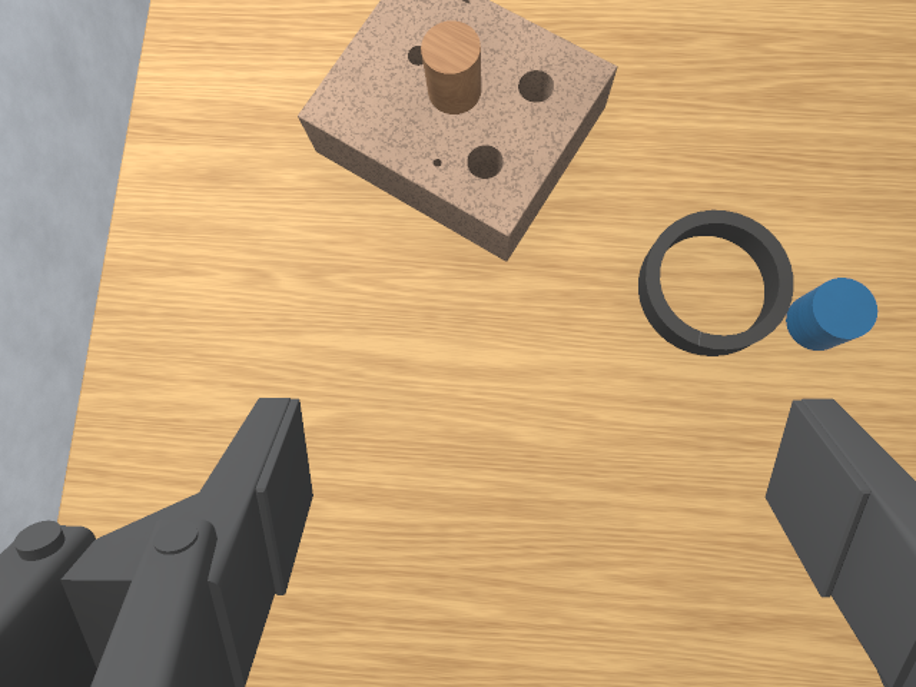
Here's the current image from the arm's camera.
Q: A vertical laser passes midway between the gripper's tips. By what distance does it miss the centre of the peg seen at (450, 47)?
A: 0.250 metres
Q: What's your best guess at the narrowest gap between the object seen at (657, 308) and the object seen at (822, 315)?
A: 0.007 metres
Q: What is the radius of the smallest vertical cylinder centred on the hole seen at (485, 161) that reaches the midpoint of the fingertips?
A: 0.197 metres
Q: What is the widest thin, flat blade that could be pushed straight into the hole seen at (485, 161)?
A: 0.023 metres
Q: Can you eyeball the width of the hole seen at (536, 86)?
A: 0.023 metres
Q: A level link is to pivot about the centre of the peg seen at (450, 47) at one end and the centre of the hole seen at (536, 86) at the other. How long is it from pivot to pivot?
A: 0.053 metres
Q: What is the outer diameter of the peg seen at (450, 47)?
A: 0.035 metres
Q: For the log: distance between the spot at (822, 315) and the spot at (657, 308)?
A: 0.098 metres
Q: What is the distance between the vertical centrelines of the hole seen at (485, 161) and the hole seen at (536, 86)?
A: 0.063 metres
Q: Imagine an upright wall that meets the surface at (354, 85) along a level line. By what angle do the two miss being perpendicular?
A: 0°
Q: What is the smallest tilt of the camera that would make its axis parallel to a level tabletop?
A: 78°
